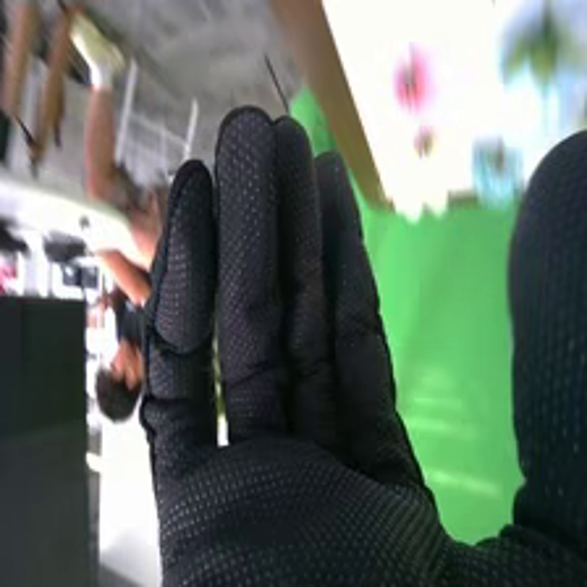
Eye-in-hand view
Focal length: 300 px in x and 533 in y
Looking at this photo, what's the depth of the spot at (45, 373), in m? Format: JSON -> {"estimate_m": 0.560}
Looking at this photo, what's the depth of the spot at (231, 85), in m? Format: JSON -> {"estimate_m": 1.747}
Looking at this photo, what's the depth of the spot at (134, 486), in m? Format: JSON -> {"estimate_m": 2.846}
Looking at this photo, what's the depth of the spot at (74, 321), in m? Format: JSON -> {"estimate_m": 0.615}
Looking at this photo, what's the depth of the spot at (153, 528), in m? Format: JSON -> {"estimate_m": 2.772}
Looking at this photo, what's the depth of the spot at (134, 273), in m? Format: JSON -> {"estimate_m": 1.601}
